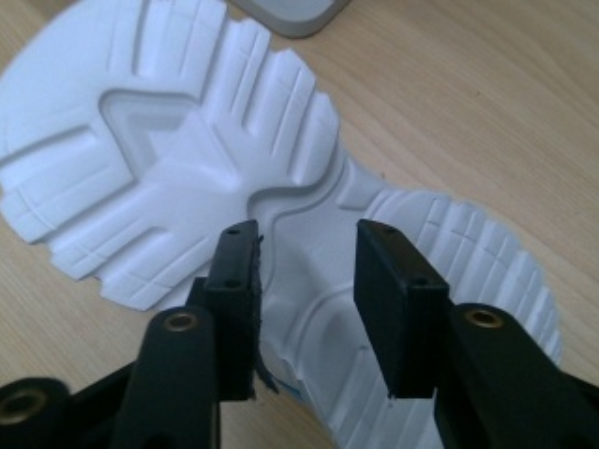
What is the distance between the camera and the shoe near [253, 188] (millimeters)? -> 111 mm or so.
i need the depth for the spot at [592, 64]
Give it in millimeters. -> About 254 mm.
What's the 3D distance the spot at [592, 64] to the spot at [525, 113] (millimeters)? -> Around 57 mm.
How much distance separates the camera from the spot at [193, 73] (millimeters)? -> 108 mm from the camera.
What's the straight distance from the shoe near [253, 188] over to the spot at [487, 169] (millimeters)? -> Around 169 mm, point to point.
The spot at [231, 208] further away than the spot at [525, 113]? Yes or no? -> No
Distance from camera to the spot at [584, 109]: does it exceed 100 mm? Yes or no? -> Yes
What is the depth value of the spot at [487, 169] (millimeters)? -> 232 mm.
